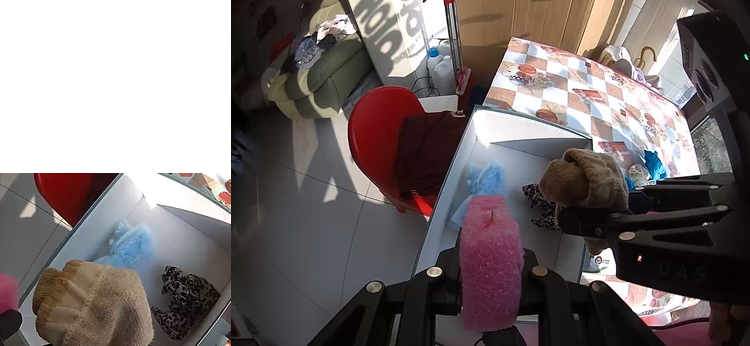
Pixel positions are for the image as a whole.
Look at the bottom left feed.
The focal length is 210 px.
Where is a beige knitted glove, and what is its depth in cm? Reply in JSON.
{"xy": [95, 324], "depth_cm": 8.2}
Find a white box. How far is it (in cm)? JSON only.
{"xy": [197, 218], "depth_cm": 27.7}
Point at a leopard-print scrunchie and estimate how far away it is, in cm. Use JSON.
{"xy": [187, 300], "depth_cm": 24.7}
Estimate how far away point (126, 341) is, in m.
0.08
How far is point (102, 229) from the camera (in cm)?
31.6
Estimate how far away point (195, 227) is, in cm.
30.3
